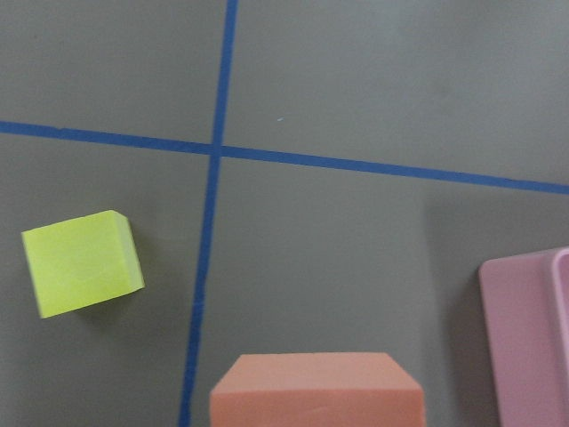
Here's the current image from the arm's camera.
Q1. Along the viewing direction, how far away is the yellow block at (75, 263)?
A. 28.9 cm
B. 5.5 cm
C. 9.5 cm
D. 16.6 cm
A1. A

